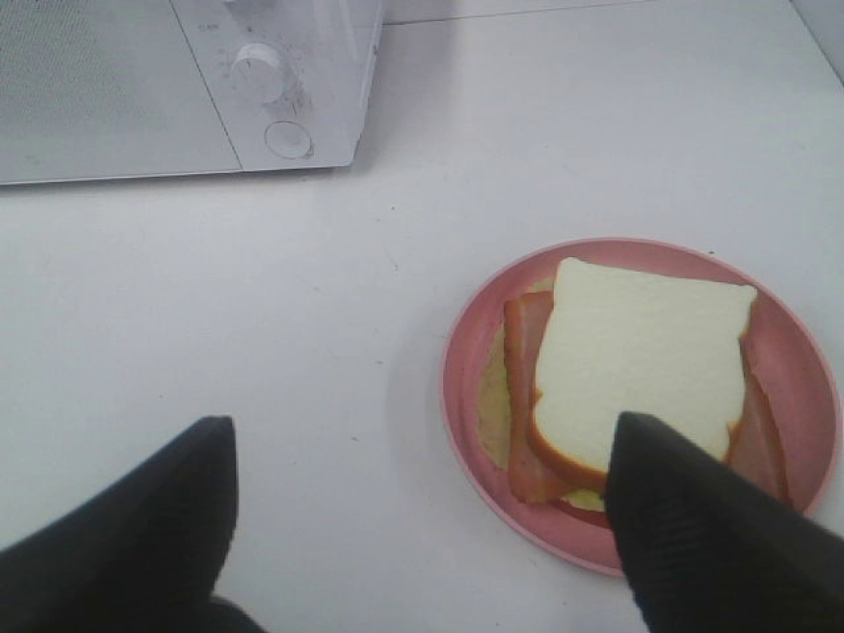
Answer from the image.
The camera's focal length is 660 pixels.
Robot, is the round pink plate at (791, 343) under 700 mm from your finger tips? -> Yes
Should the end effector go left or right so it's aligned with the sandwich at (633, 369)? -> Confirmed: right.
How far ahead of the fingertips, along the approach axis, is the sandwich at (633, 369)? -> About 203 mm along the axis.
